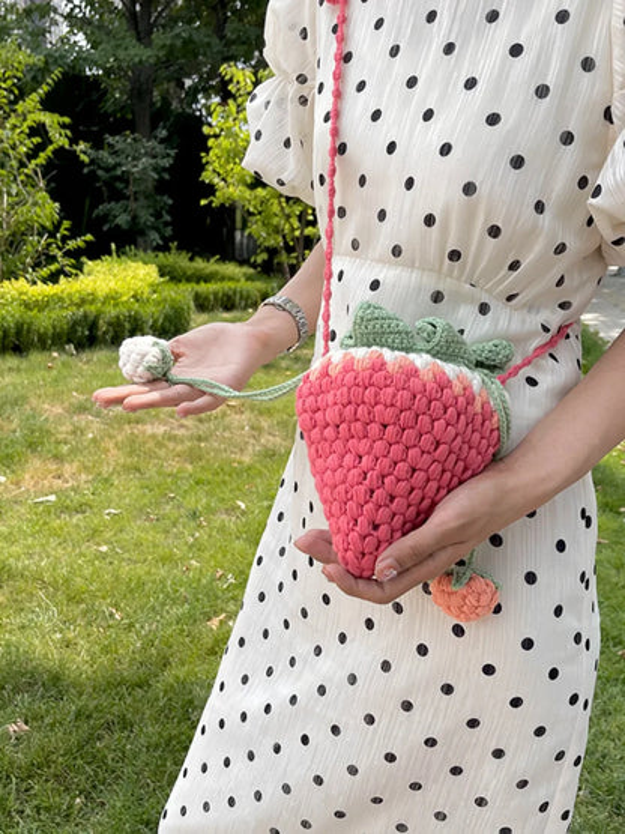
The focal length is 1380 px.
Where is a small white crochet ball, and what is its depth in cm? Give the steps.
Pixel: (144, 358)
Edges: (119, 359), (173, 358)
Apparent size = sqrt((173 - 119)^2 + (359 - 358)^2) = 54 px
Physical size: about 4.7 cm
Distance = focal length * physical size / apparent size = 1380 * 4.7 / 54 = 120.1 cm
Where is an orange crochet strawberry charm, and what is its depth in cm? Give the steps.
Pixel: (464, 592)
Edges: (430, 586), (498, 597)
Apparent size = sqrt((498 - 430)^2 + (597 - 586)^2) = 69 px
Physical size: about 5.4 cm
Distance = focal length * physical size / apparent size = 1380 * 5.4 / 69 = 108.0 cm
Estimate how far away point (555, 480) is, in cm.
106.3
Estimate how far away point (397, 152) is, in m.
1.112
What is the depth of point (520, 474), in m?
1.057
